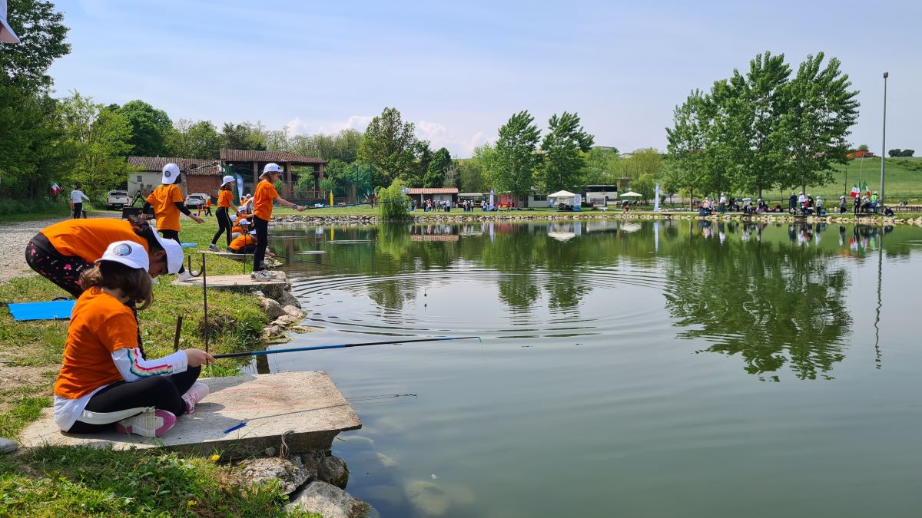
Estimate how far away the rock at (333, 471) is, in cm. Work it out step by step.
Endpoints: (317, 465), (349, 478)
Actual size ≈ 24.1 cm
Size in pixels = √((349 - 317)² + (478 - 465)²) = 35 px
Focal length ≈ 730 px
Distance from the camera = focal length · actual size / size in pixels = 730 · 24.1 / 35 = 502.7 cm
